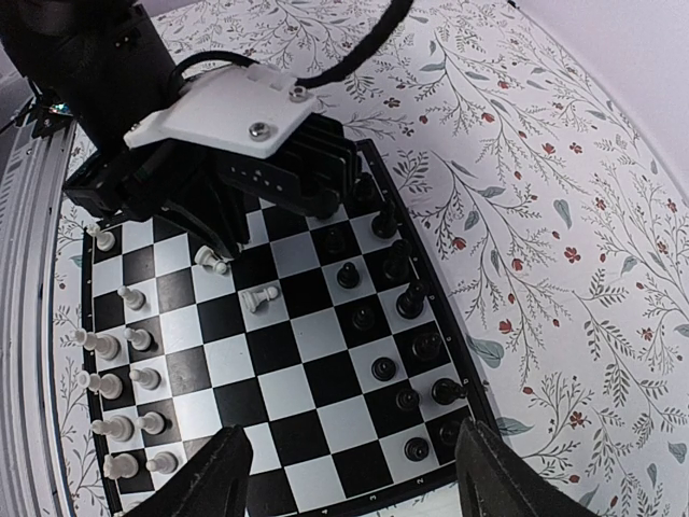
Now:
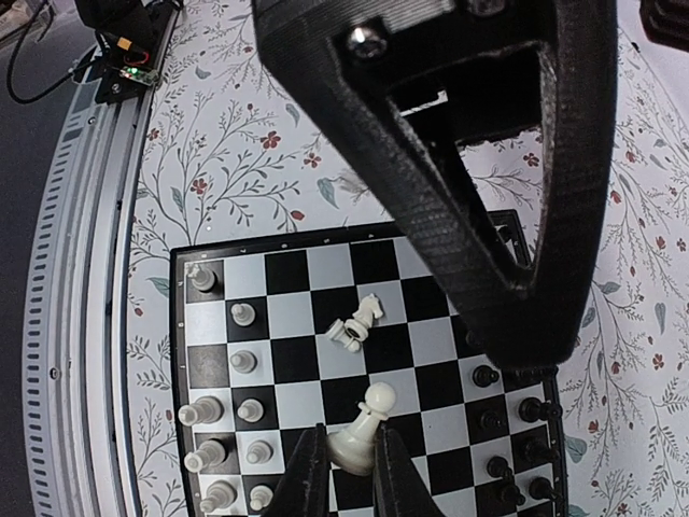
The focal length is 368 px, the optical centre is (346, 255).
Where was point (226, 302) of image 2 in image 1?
[123, 255]
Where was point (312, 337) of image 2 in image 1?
[189, 269]
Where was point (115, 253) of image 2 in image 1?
[46, 246]
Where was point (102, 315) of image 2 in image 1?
[35, 297]
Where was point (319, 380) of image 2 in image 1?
[195, 304]
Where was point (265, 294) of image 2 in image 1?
[152, 243]
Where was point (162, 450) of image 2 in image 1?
[79, 403]
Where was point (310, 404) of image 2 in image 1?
[189, 325]
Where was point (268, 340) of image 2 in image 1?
[154, 278]
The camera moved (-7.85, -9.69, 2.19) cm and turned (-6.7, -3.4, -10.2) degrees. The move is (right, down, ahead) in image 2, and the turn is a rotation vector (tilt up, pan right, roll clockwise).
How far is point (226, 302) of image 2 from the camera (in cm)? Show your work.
Same point in image 1: (123, 255)
Lens distortion: too large to triangulate
Depth ≈ 25.5 cm
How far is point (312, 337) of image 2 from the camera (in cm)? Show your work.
Same point in image 1: (189, 269)
Lens distortion: too large to triangulate
Depth ≈ 24.7 cm
